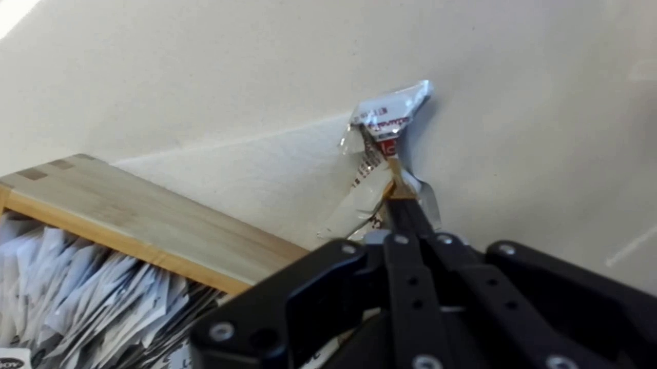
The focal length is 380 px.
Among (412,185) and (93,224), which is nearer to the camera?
(93,224)

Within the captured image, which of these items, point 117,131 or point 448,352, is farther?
point 117,131

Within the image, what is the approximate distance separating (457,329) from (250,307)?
1.97 inches

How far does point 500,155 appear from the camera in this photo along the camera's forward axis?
0.220 metres

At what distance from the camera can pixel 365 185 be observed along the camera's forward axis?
0.655ft

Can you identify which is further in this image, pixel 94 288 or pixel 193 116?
pixel 193 116

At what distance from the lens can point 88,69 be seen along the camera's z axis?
188 millimetres

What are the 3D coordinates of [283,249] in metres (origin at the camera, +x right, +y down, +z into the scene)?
(-0.026, 0.035, 0.207)

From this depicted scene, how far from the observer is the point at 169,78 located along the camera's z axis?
19.3cm

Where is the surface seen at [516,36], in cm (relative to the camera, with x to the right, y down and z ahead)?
(10.0, -8.1, 20.4)

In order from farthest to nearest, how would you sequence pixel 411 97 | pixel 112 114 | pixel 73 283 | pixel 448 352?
pixel 112 114, pixel 411 97, pixel 73 283, pixel 448 352

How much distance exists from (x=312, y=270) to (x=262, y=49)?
0.427ft

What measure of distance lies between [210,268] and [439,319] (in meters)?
0.104

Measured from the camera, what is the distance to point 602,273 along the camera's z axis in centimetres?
24.9

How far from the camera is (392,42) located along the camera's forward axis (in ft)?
0.651

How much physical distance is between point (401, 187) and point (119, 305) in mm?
130

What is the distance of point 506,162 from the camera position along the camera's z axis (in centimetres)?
22.2

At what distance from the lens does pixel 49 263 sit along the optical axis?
143 millimetres

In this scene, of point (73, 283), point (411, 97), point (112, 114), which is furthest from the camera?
point (112, 114)

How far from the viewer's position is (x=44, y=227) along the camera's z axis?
5.66 inches

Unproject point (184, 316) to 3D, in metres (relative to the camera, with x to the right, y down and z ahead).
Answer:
(-0.061, 0.054, 0.156)

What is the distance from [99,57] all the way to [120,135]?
0.039 meters

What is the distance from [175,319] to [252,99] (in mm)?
112
